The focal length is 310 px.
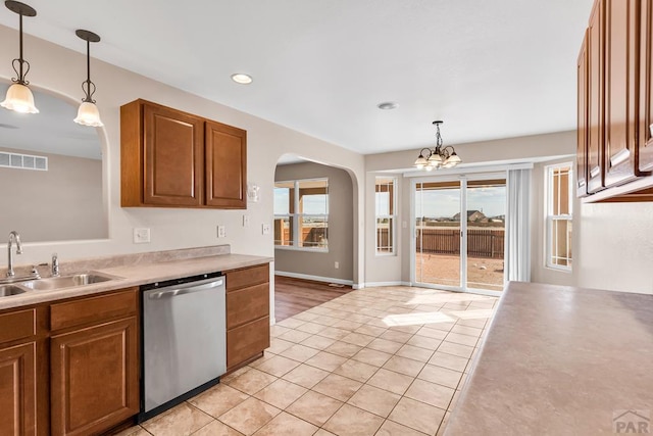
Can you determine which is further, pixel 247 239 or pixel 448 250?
pixel 448 250

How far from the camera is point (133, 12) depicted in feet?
5.96

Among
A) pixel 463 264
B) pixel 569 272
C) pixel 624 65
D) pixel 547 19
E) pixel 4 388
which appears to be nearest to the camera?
pixel 624 65

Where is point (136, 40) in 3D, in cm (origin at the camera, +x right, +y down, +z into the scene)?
(-127, -119, 210)

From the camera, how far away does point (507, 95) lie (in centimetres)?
300

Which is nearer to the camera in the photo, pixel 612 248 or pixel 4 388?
pixel 4 388

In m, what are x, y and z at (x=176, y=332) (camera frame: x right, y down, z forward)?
(-1.03, 0.78, 2.14)

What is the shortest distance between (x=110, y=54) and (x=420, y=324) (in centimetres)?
402

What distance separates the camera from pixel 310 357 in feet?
9.74

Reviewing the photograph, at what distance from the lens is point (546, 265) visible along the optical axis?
15.4ft

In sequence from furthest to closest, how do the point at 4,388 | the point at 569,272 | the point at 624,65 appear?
the point at 569,272 → the point at 4,388 → the point at 624,65

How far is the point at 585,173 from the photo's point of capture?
138 cm

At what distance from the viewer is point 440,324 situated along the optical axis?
152 inches

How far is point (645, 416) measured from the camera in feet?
2.23

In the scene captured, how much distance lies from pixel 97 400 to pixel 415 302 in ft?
13.2

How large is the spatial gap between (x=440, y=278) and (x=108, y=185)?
5.18 metres

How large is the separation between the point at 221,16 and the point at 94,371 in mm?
2162

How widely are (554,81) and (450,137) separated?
1915 mm

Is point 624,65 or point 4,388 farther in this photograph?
point 4,388

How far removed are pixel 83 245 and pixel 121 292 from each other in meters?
0.68

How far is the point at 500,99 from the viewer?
3.11 metres

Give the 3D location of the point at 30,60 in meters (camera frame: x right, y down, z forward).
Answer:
(-1.91, -1.01, 2.02)

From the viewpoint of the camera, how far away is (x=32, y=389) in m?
1.56
